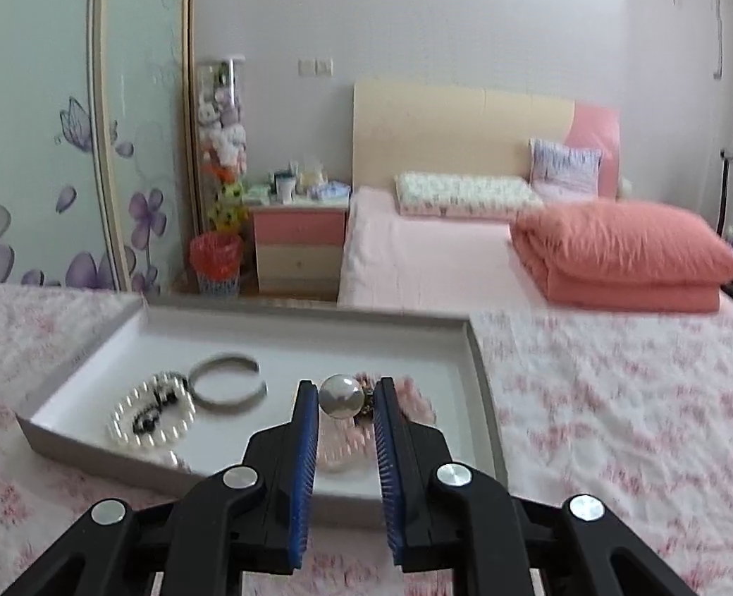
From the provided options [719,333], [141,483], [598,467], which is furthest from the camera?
[719,333]

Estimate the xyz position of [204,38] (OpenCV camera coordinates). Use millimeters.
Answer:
(-856, -1388, 1914)

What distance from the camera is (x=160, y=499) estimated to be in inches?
8.95

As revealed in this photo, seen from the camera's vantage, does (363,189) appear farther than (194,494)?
Yes

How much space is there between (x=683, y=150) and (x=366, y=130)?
202.1cm

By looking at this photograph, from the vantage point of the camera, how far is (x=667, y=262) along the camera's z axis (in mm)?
1038

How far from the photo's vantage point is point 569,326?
0.443 m

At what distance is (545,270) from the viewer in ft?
4.135

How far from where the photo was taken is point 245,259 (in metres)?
2.194

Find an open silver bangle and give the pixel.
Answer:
(228, 384)

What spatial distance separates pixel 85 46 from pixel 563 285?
178.0cm

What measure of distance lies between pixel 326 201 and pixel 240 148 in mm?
532

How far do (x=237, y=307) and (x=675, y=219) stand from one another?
1359 millimetres

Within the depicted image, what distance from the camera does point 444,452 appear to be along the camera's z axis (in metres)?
0.090

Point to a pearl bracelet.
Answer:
(151,426)

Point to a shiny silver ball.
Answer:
(342,396)

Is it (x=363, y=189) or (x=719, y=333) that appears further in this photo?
(x=363, y=189)

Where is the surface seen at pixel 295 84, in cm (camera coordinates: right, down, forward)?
(-35.9, -110.2, 204.4)

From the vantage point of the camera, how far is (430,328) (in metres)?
0.394

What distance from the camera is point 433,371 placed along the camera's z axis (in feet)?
1.202
